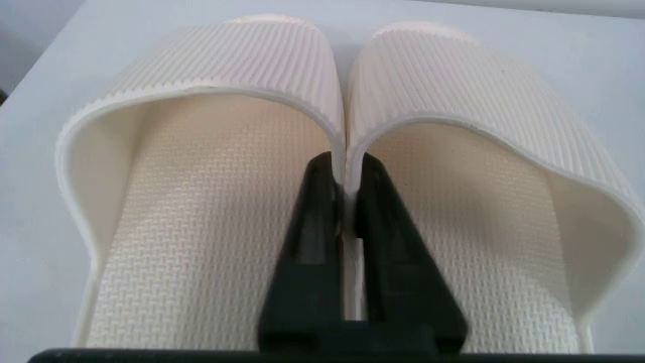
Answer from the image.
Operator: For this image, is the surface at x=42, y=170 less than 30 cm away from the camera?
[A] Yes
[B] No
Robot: A
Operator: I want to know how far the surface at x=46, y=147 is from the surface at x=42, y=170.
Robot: 1.7 cm
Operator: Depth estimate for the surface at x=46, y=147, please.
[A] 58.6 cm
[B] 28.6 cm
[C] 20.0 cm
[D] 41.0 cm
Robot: C
